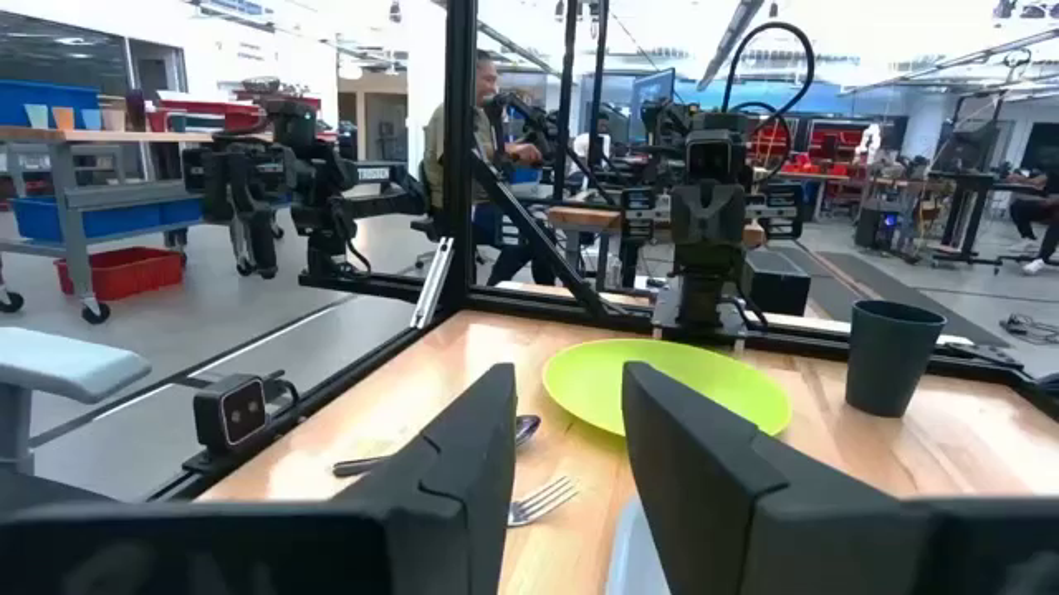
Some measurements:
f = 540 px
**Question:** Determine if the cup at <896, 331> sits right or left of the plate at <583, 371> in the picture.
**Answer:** Right.

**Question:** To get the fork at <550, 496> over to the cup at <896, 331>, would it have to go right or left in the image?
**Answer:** Right.

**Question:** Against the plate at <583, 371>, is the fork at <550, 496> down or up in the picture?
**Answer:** Down.

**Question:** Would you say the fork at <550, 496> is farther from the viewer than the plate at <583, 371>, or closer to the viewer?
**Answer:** Closer.

